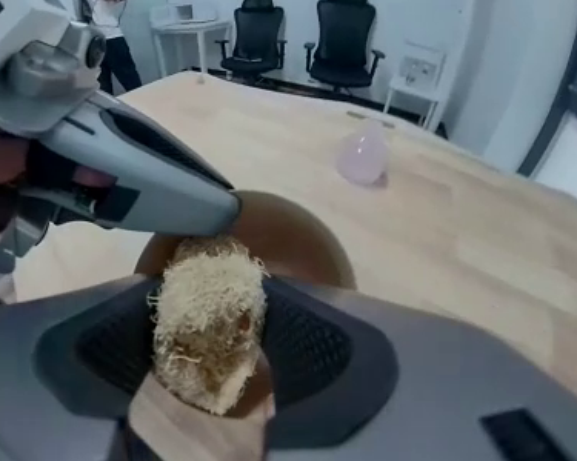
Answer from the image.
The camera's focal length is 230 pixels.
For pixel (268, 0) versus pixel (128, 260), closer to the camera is pixel (128, 260).
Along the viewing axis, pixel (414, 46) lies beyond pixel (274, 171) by 124.3 centimeters.
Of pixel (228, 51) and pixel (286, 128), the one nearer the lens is pixel (286, 128).
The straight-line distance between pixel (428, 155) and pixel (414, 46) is 200.0 centimeters.
